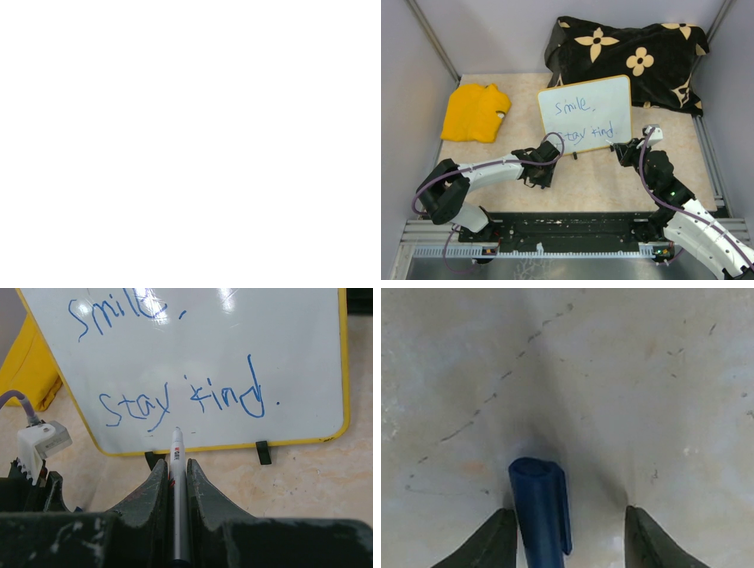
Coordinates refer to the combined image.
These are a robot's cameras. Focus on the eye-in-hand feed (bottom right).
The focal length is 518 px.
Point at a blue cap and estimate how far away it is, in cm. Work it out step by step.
Pixel: (539, 525)
Endpoints: (519, 525), (569, 516)
Apparent span = √((569 - 519)² + (525 - 516)²) = 51 px
Actual span ≈ 1.5 cm
Depth = focal length × actual span / apparent span = 518 × 1.5 / 51 = 15.2 cm
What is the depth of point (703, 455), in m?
0.145
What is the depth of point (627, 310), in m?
0.123
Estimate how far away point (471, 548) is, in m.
0.120
